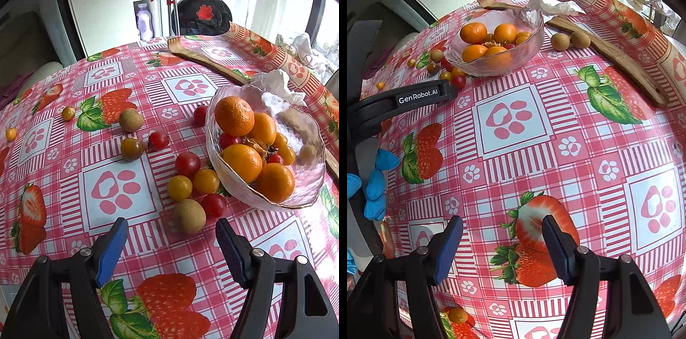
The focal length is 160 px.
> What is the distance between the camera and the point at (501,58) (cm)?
12.8 centimetres
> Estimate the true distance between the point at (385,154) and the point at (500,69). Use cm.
14.1 centimetres
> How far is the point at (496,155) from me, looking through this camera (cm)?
15.3 centimetres
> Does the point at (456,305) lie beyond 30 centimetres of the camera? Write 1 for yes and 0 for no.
0
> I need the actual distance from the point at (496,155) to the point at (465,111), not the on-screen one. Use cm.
7.2 centimetres
